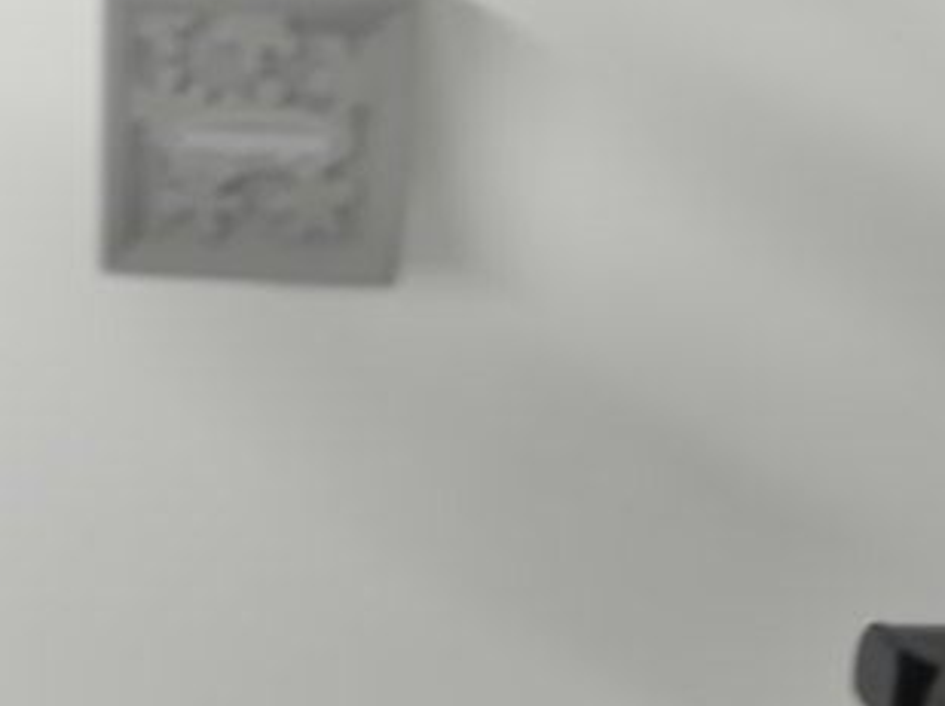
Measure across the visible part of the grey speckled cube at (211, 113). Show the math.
Real span ~ 5.3 cm
Edges: (104, 108), (407, 124)
Span in pixels = sqrt((407 - 104)**2 + (124 - 108)**2) = 303 px
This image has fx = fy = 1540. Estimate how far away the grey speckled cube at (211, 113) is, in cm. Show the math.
Distance from the camera = focal length * real span / span in pixels = 1540 * 5.3 / 303 = 26.9 cm
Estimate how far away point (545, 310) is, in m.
0.329
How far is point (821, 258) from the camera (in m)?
0.325
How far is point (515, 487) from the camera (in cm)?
34.0
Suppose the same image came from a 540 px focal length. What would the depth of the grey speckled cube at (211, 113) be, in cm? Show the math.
Distance from the camera = focal length * real span / span in pixels = 540 * 5.3 / 303 = 9.4 cm
